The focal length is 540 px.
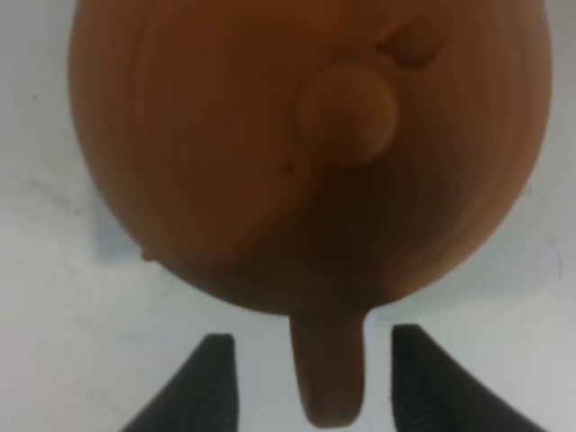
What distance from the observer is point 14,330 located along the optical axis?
0.534ft

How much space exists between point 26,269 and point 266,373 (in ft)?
0.253

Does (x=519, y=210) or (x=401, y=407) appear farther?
(x=519, y=210)

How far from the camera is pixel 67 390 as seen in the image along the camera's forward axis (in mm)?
169

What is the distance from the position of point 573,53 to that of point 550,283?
0.068 meters

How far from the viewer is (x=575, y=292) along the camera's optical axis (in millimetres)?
170

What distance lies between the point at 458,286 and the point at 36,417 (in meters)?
0.138

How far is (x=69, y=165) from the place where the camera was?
150mm

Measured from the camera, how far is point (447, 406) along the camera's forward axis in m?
0.084

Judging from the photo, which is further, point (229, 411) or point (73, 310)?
point (73, 310)

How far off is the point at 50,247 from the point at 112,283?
2.0 cm

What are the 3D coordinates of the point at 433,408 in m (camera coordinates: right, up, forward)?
(0.024, -0.030, 0.088)

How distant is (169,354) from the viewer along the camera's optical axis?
6.53 inches

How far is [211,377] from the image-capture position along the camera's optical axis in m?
0.097

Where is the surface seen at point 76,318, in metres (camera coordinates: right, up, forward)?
(-0.062, -0.029, 0.162)

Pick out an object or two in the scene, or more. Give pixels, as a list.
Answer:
- teapot [270,152]

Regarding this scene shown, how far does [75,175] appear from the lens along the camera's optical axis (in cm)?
15.0
